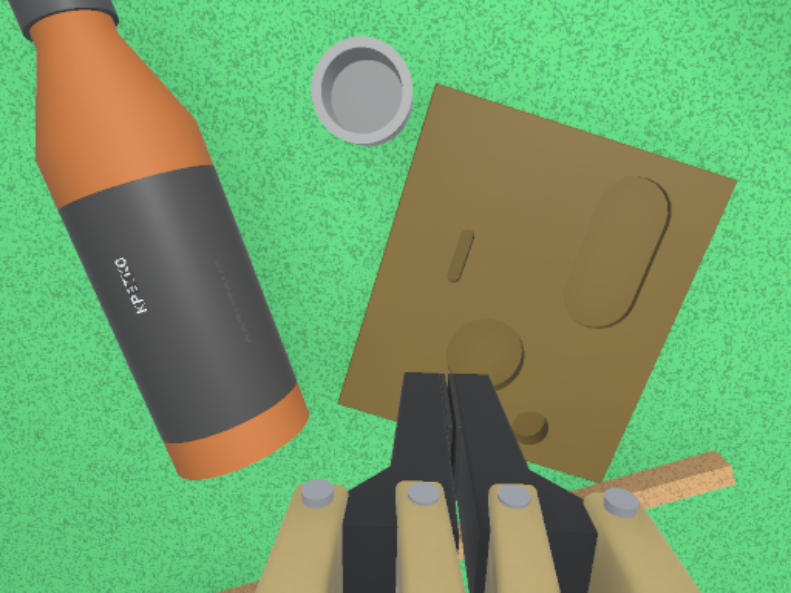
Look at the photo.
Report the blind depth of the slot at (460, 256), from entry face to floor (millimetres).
5 mm
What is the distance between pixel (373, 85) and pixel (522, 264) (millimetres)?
89 mm
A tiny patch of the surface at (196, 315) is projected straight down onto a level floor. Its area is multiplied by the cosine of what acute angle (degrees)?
29 degrees
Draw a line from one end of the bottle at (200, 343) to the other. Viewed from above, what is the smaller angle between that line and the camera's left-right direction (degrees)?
72 degrees
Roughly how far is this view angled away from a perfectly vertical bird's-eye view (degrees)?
13 degrees
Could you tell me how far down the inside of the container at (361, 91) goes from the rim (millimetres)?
21 mm
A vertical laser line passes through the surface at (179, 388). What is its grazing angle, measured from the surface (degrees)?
88 degrees
